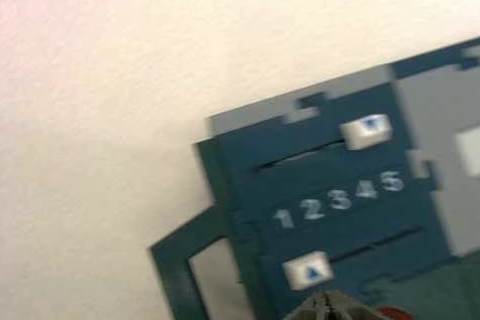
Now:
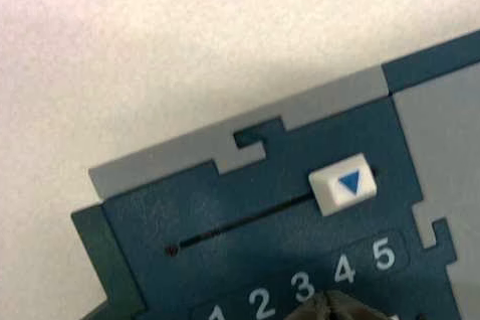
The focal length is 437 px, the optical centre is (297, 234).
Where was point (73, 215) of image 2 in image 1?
[196, 145]
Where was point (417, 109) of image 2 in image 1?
[412, 90]
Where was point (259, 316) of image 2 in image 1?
[306, 217]
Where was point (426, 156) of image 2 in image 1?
[417, 120]
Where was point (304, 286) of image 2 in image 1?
[336, 199]
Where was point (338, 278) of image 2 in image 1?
[358, 195]
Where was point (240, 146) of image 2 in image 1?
[300, 108]
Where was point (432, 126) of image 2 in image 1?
[420, 101]
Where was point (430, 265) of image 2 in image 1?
[423, 190]
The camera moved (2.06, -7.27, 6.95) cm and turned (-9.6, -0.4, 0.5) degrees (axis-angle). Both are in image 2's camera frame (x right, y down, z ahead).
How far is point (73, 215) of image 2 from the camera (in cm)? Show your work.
Match in image 1: (196, 145)
Lens distortion: small
With the camera's turn undone = (196, 145) rotated by (9.6, 0.4, -0.5) degrees = (193, 66)
Parallax in y = 66 − 215 = -149 px
Pixels from centre = 66 − 234 = -168 px
Depth = (focal length × move down − pixels from centre × move ahead) / parallax = (437 × (-7.27) − (-168) × 6.95) / (-149) = (-3176.99 − (-1167.6)) / (-149) = -2009.39 / (-149) = 13.5 cm
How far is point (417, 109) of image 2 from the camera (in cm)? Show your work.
Match in image 1: (412, 90)
Lens distortion: small
With the camera's turn undone = (412, 90) rotated by (9.6, 0.4, -0.5) degrees = (422, 2)
Parallax in y = 2 − 109 = -107 px
Pixels from centre = 2 − 234 = -232 px
Depth = (focal length × move down − pixels from centre × move ahead) / parallax = (437 × (-7.27) − (-232) × 6.95) / (-107) = (-3176.99 − (-1612.4)) / (-107) = -1564.59 / (-107) = 14.6 cm
